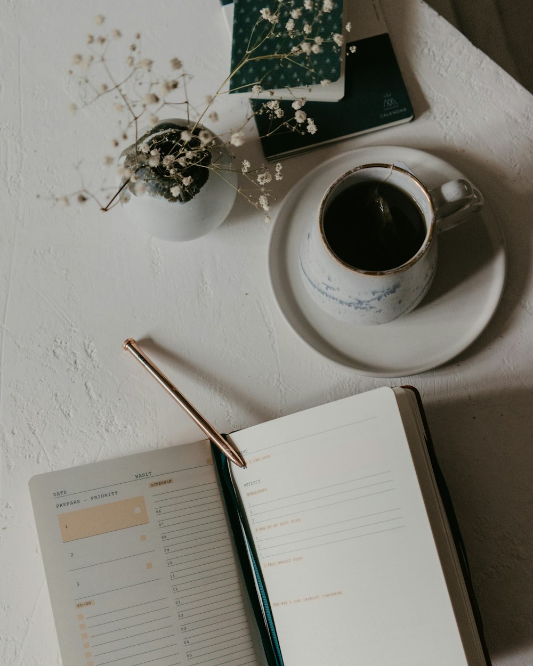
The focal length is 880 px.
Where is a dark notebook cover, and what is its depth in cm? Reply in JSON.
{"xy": [350, 111], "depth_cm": 71.0}
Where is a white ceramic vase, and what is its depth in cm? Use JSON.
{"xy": [190, 210], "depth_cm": 65.7}
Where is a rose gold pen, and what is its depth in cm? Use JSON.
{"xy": [184, 403], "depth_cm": 68.8}
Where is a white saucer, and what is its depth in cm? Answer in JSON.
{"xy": [442, 301], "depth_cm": 68.6}
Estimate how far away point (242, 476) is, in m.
0.67
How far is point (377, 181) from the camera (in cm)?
62.8
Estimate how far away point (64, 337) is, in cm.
71.3
